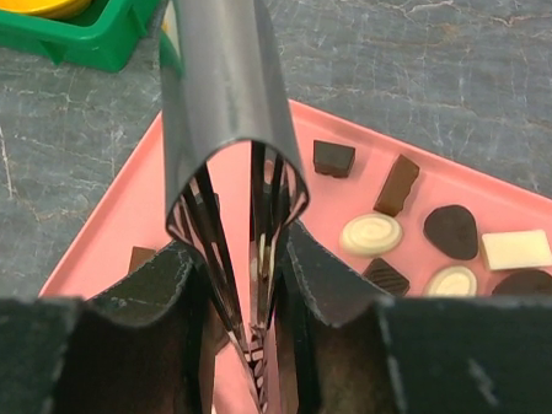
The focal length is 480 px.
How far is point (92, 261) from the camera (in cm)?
31.4
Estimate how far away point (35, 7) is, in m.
0.389
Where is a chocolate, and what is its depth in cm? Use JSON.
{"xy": [449, 226], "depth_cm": 28.8}
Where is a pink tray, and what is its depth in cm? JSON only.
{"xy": [127, 220], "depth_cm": 32.5}
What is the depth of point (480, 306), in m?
0.034
